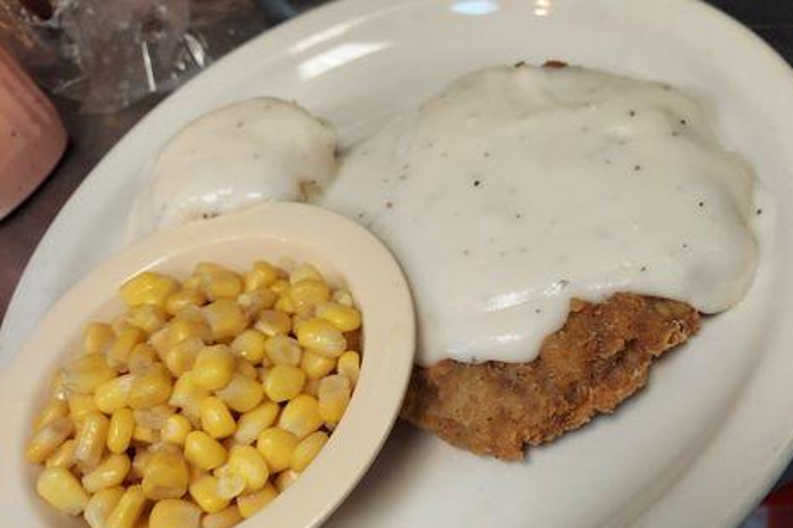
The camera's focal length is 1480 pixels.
Question: Is it the spot at (416, 17) or the breaded steak crust seen at (548, 378) that's closer to the camera? Format: JSON
Answer: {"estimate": "breaded steak crust seen at (548, 378)"}

Question: The buttered corn seen at (196, 401) is less than 20 centimetres from camera, true? Format: JSON
Answer: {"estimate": false}

Question: depth of the spot at (240, 341)
(Unit: centimeters) Round it. Format: JSON
Answer: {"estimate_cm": 44}

Question: What's the as-the-crow-flies distance from the buttered corn seen at (196, 401) to the breaded steak crust seen at (548, 378), in centimeters? Round it. Format: JSON
Answer: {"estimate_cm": 10}

Question: How far off is the spot at (594, 239) from whoever took this picture, in centimeters? Round it. Format: JSON
Answer: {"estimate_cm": 43}

Question: Can you tell how far the spot at (698, 232) is from the camera, in centimeters? Round it. Format: JSON
Answer: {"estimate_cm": 43}

Question: Find the distance between the spot at (698, 232) and the spot at (594, 239). (Unit: centimeters) Round it. Format: JSON
Answer: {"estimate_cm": 3}

